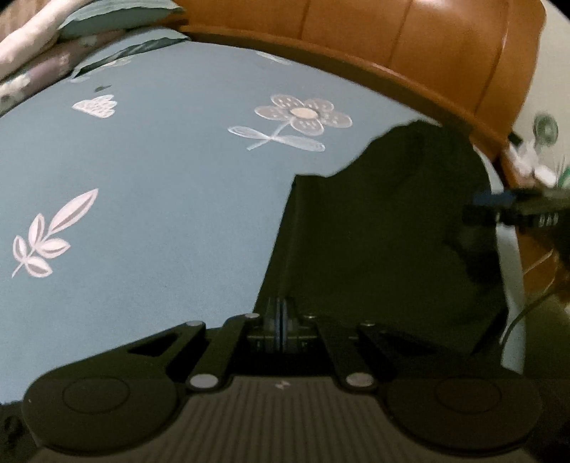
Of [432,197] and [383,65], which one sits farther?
[383,65]

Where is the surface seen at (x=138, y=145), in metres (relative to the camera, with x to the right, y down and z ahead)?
(-0.178, -0.117, 0.278)

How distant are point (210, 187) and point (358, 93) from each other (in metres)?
0.49

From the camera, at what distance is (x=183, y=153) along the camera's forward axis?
0.28 meters

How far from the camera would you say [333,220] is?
0.24m

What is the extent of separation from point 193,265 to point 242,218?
2.54 inches

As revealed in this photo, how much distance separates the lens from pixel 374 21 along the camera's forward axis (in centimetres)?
47.1

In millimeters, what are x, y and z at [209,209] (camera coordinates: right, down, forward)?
(-68, -29, 237)

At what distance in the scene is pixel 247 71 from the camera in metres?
0.51

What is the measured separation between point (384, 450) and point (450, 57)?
0.75 meters

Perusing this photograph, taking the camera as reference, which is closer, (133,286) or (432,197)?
(133,286)

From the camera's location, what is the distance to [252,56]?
601 mm

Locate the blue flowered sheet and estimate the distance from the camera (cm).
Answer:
(143, 199), 22.8 cm

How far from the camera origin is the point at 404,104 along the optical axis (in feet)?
1.87

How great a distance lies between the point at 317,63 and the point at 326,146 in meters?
0.43

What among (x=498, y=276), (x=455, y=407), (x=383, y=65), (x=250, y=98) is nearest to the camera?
(x=455, y=407)

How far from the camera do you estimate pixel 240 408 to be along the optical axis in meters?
0.05

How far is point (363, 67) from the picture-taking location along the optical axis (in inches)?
21.70
